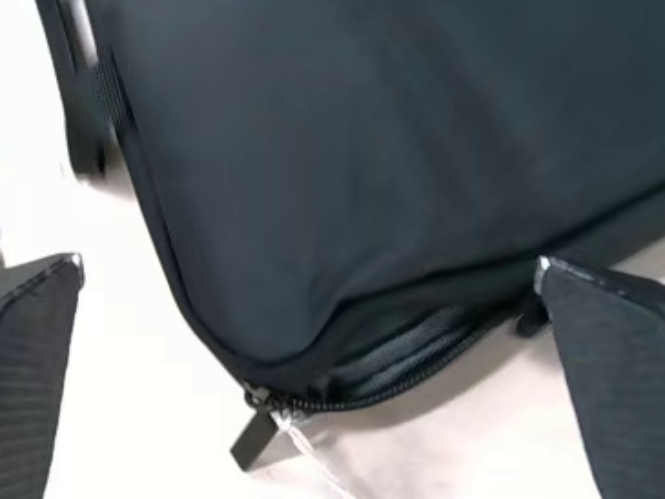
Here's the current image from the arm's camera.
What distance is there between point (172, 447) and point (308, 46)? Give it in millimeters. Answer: 134
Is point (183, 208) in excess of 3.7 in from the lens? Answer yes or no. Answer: Yes
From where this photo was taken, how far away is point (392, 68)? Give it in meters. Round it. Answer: 0.21
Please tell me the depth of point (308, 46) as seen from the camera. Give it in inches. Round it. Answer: 9
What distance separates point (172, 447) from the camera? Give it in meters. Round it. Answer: 0.23
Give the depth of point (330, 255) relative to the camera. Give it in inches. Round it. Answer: 7
